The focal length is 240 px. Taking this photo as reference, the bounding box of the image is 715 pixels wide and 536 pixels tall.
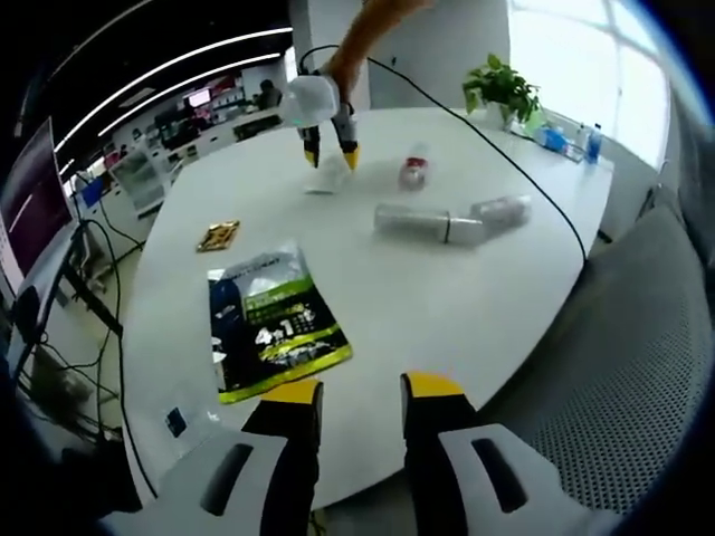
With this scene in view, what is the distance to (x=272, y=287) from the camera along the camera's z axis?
220 millimetres

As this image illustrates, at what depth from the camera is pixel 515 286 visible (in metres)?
0.202

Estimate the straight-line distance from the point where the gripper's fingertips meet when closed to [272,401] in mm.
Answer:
54

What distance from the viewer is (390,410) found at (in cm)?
13.8

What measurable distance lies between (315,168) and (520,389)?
0.480 m

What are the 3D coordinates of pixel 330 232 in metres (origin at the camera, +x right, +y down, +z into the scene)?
(-0.038, -0.042, 0.281)

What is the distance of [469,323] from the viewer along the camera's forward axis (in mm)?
180

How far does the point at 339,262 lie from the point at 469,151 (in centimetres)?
48.7

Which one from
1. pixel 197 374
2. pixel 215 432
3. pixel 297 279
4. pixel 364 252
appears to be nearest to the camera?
pixel 215 432

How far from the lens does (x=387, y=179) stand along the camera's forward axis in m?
0.380

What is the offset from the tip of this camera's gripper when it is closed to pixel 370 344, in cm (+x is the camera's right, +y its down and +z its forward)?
(0.9, 0.9, 5.2)

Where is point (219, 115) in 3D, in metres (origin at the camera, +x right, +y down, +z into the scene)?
(-2.886, -3.095, 3.421)

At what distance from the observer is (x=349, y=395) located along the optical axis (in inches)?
5.82

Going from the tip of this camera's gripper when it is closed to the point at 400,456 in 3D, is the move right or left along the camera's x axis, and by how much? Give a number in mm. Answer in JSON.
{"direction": "right", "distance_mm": 27}

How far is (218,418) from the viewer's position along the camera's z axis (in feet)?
0.430

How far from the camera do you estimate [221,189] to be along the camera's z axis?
1.442ft

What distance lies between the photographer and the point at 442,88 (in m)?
2.091

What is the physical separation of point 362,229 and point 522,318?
0.201 meters

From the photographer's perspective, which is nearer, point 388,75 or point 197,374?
point 197,374

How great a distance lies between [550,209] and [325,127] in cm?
77.8

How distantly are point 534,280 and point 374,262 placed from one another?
176 mm

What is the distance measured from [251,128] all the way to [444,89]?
229.2 cm

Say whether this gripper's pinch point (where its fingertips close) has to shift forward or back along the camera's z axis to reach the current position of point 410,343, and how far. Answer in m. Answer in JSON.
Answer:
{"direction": "forward", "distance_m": 0.050}

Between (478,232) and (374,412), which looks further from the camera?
(478,232)

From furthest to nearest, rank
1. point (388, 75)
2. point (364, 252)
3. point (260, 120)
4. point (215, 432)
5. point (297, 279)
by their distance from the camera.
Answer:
point (388, 75) > point (260, 120) > point (364, 252) > point (297, 279) > point (215, 432)

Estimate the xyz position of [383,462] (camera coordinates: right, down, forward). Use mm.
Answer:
(14, 123, 112)

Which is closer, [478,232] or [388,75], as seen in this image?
[478,232]
